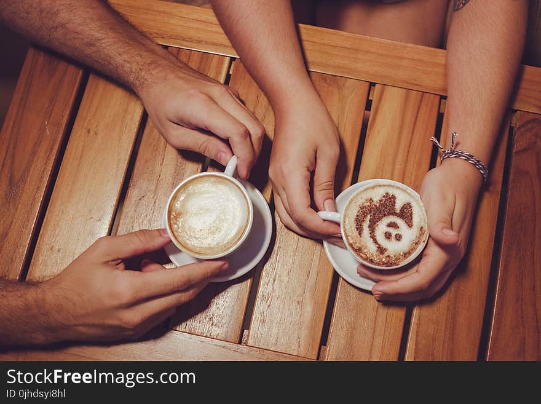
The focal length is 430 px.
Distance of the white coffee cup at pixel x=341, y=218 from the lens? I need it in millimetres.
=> 460 mm
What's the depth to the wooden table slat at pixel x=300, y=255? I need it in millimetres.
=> 503 mm
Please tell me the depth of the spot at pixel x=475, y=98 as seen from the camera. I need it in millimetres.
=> 506 mm
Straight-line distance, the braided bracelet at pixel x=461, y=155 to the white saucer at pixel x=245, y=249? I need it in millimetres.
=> 273 mm
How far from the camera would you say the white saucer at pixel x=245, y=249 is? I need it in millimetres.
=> 498 mm
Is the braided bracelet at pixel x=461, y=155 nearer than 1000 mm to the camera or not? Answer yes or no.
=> yes
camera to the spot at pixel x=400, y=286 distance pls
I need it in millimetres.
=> 458 mm
